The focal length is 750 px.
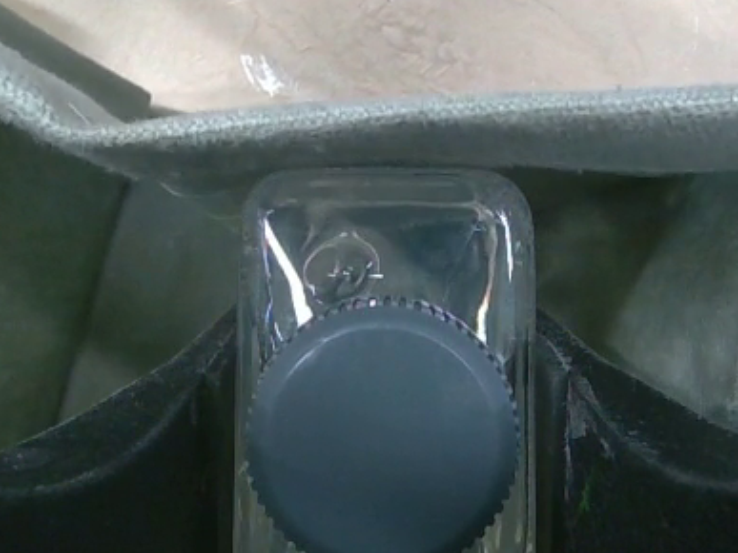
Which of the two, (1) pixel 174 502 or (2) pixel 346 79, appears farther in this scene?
(2) pixel 346 79

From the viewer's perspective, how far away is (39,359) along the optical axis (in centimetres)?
31.5

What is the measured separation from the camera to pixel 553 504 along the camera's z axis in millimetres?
116

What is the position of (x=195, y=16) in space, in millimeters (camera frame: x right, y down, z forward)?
(-84, -126, 359)

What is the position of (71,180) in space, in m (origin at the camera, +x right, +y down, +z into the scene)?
(-0.116, -0.038, 0.294)

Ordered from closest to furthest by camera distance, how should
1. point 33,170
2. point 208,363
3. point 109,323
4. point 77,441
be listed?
point 77,441 → point 208,363 → point 33,170 → point 109,323

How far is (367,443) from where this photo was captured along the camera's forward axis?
0.325 ft

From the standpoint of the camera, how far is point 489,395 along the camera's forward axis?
9.8 centimetres

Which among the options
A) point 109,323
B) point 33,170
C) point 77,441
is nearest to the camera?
point 77,441

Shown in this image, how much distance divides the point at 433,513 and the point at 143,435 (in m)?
0.038

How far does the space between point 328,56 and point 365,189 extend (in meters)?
0.258

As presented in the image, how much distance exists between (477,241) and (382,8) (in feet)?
0.887

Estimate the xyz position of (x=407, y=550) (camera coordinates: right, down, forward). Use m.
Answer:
(0.005, 0.035, 0.098)

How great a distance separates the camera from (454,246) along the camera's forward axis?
0.396 ft

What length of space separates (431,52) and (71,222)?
0.602ft

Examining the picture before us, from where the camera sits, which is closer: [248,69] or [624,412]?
[624,412]

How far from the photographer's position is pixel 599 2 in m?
0.361

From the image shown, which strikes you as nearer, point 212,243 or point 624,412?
point 624,412

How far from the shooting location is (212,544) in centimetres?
11.3

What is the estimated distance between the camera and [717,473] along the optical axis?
0.219ft

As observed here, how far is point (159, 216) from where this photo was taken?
35.6 centimetres

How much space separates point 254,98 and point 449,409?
0.953 feet

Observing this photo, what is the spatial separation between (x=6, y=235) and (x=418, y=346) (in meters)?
0.210
